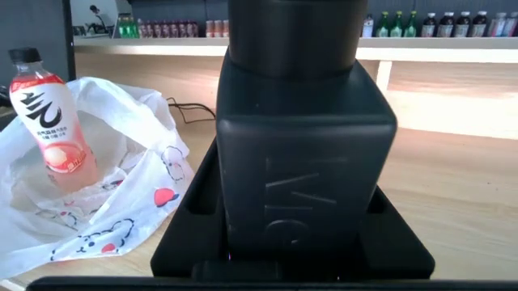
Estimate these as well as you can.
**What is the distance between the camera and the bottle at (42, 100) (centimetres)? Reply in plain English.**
Along the camera's viewing axis, the bottle at (42, 100) is 34.2 centimetres out.

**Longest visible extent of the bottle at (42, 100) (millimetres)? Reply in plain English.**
In real life, the bottle at (42, 100) is about 204 millimetres long.

